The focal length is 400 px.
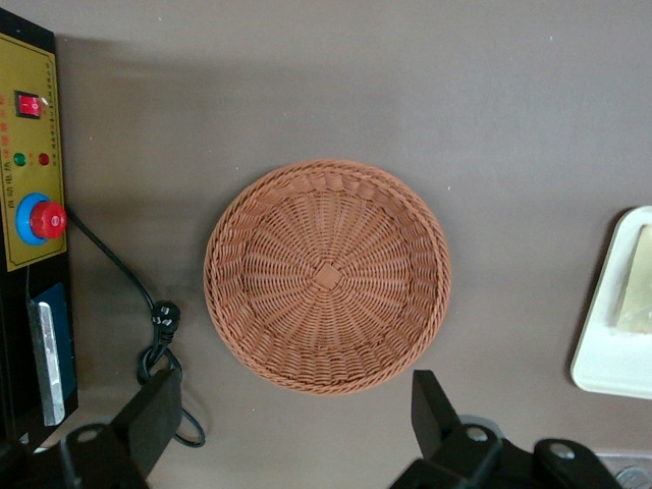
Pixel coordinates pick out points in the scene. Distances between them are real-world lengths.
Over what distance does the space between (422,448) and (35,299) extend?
0.460 m

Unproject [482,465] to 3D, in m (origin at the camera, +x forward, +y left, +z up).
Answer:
(0.093, -0.036, -0.051)

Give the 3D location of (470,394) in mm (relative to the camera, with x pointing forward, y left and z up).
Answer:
(569, -204, -210)

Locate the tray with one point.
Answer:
(602, 360)

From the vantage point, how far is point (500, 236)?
0.517m

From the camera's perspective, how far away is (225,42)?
46.2cm

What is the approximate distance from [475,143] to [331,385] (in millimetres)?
355

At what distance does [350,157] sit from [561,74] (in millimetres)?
272

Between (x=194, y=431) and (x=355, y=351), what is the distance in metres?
0.269

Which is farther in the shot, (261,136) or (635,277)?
(635,277)

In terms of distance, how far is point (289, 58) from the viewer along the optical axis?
0.466m

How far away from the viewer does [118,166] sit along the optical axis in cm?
49.1

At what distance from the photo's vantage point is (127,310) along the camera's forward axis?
53.3 centimetres

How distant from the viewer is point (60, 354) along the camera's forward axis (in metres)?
0.465

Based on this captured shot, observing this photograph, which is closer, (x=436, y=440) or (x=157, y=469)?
(x=436, y=440)

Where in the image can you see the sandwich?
[638,290]

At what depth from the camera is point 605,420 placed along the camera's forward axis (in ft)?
1.903

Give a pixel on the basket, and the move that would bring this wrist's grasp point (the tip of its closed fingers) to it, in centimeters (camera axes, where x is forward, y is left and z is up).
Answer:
(326,276), offset (34.8, -0.9, 1.8)

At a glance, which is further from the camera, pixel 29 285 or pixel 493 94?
pixel 493 94

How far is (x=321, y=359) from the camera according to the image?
52.9cm
